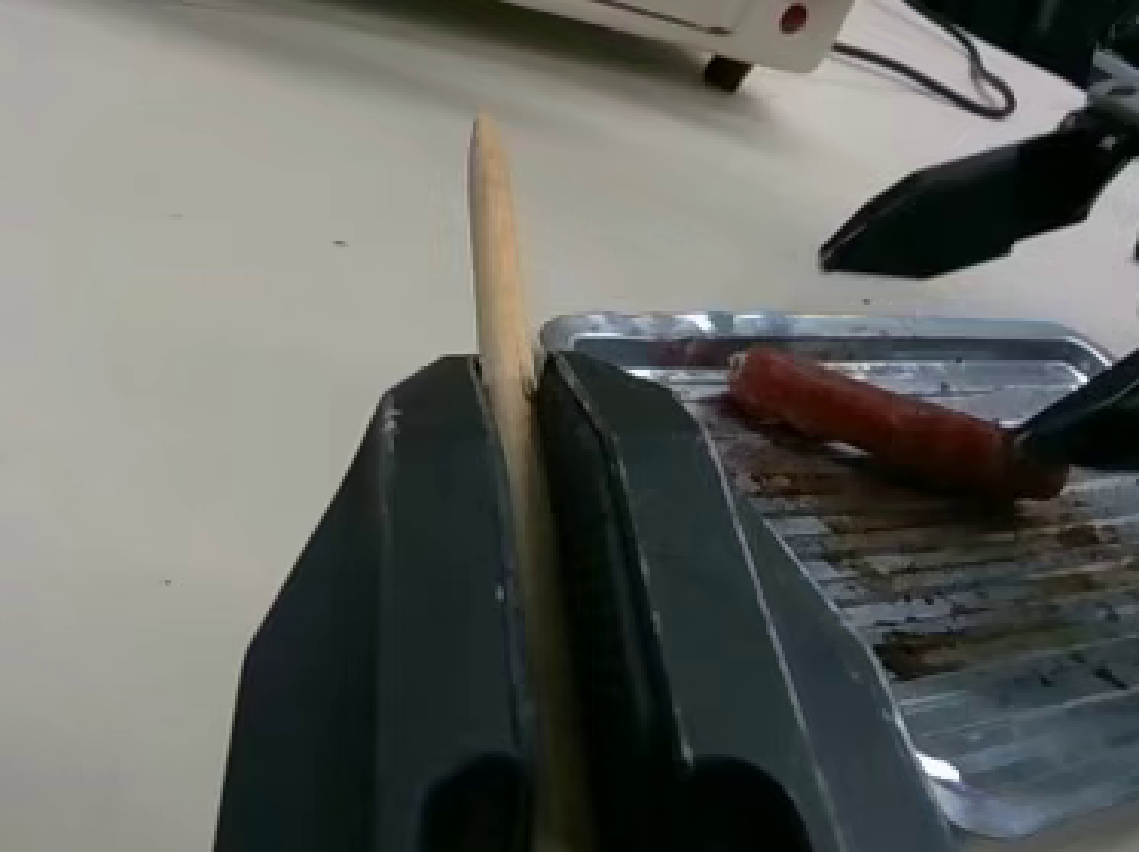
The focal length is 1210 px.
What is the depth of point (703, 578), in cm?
6.7
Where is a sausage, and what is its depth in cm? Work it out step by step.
Pixel: (960, 453)
Opposite edges: (731, 376), (1061, 486)
Apparent size = √((1061 − 731)² + (486 − 376)²) = 348 px
Actual size ≈ 8.0 cm
Distance from the camera = focal length × actual size / apparent size = 1210 × 8.0 / 348 = 27.8 cm
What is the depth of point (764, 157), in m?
0.491
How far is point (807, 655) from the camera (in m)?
0.065
